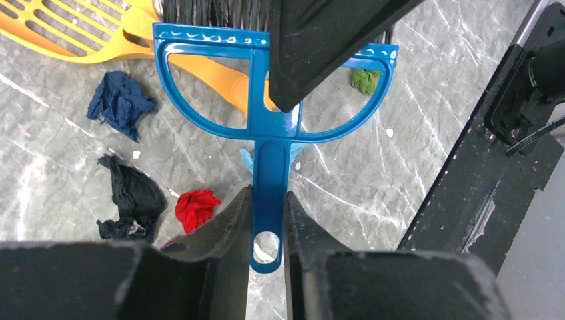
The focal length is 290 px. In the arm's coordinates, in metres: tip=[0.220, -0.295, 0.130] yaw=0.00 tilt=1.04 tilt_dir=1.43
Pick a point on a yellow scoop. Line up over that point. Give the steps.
Yellow scoop: pixel (28, 17)
Going straight down, the gripper lands at: (270, 195)
Error right in the image ≈ -0.177 m
Error up in the image ≈ 0.138 m
Image right, in the arm's axes = (cos(yaw), sin(yaw)) = (cos(0.00), sin(0.00)) = (1.000, 0.000)
Image up, in the arm's axes = (-sin(yaw), cos(yaw)) = (0.000, 1.000)
Move = error right · image right + error up · image up = -0.177 · (1.000, 0.000) + 0.138 · (0.000, 1.000) = (-0.177, 0.138) m
Goal = tip + move = (0.220, -0.295) + (-0.177, 0.138) = (0.043, -0.157) m
Distance to move = √((-0.177)² + 0.138²) = 0.224 m
Already lined up (within 0.02 m)? 0.224 ≥ 0.02, so no
